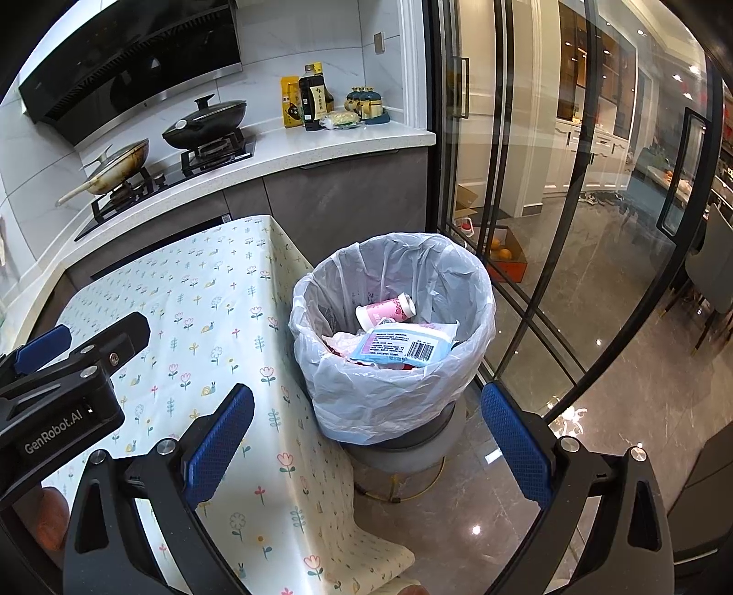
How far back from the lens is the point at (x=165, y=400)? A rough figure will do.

The camera is 26 cm from the point at (x=165, y=400).

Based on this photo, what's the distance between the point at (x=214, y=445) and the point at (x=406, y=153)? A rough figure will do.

89 cm

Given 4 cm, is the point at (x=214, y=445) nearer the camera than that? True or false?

False

